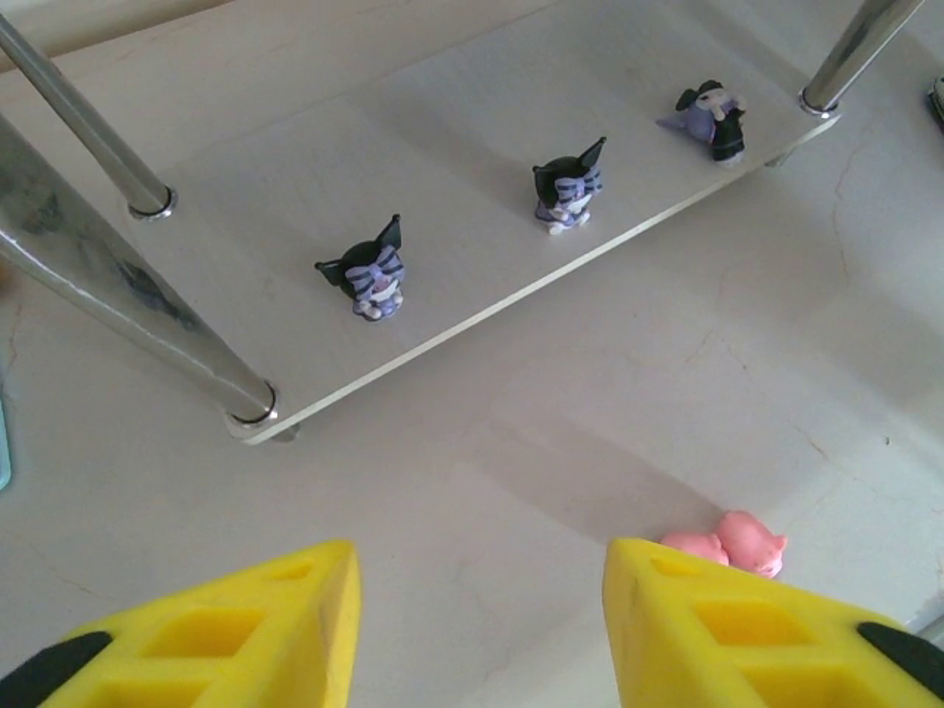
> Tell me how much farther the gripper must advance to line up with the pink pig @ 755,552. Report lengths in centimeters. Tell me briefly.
Approx. 20.4 centimeters.
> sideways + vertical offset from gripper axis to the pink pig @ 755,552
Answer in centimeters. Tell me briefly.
The gripper should go 17.5 centimeters right and 19.8 centimeters down.
